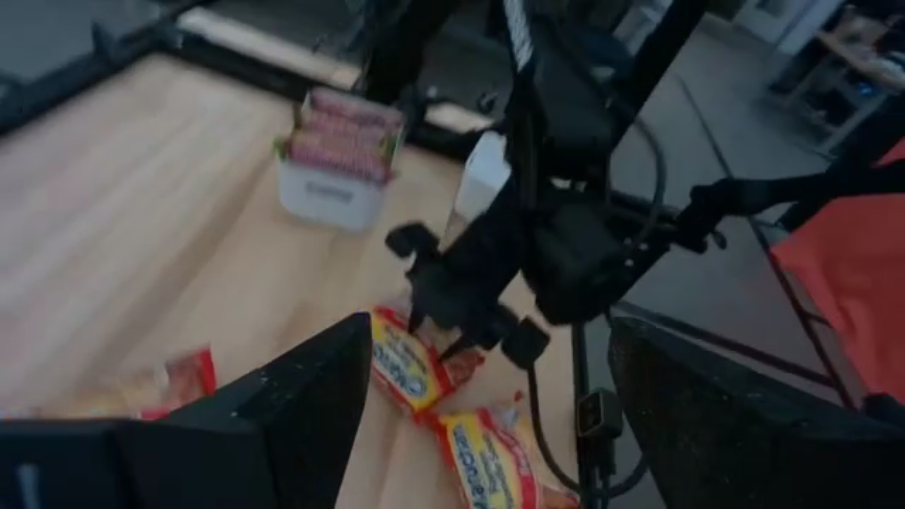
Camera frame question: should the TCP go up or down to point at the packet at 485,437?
The answer is down.

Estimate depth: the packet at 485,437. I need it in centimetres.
Around 43.7 centimetres.

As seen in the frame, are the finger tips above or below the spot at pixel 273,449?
In the frame, the finger tips are above the spot at pixel 273,449.

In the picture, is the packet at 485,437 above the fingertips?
No.

